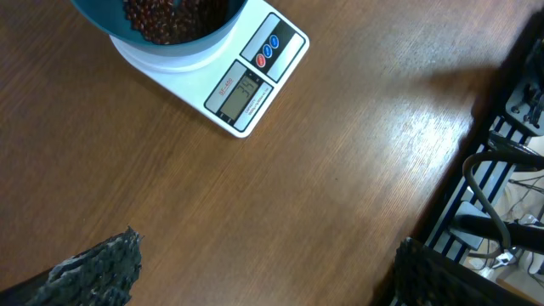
### Relative to the gripper, is the display on the left? Yes or no?
Yes.

### Still short of the scale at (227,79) after the jaws advance 100 millimetres straight ahead? Yes or no?
Yes.

### What is the remaining forward travel for the fingers to reach the display? Use millimetres.
254

### What lateral offset separates the scale from the gripper's fingertips? Use millimetres. Count right as positive.
-52

### Where is the scale vertically relative to where my hand is pointing, in the wrist camera image? Use millimetres. Use signs: + is down.
-9

